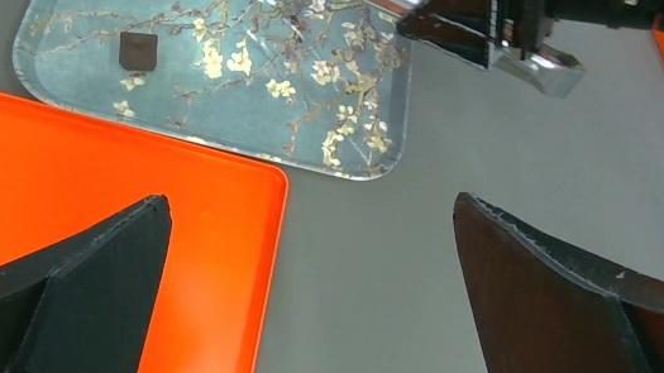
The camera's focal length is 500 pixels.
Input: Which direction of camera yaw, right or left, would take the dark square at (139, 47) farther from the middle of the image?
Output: right
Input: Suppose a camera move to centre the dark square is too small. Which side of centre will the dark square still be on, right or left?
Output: left
